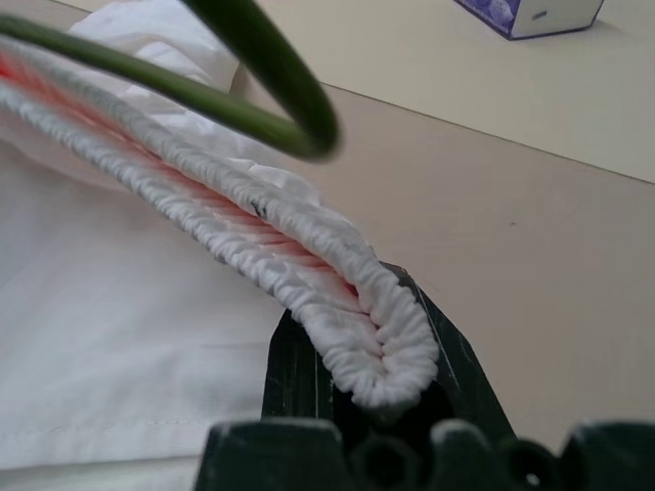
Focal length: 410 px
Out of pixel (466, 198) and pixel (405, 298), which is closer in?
Looks like pixel (405, 298).

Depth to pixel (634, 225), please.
Maybe 22.1 centimeters.

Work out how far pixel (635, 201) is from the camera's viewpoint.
23.5 centimeters from the camera.

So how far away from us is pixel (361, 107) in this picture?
Around 30.5 centimeters.

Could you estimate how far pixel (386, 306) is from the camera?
Roughly 6.6 centimeters from the viewpoint.

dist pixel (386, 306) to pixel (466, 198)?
Somewhere around 18.1 centimeters.

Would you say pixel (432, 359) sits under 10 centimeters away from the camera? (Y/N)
Y

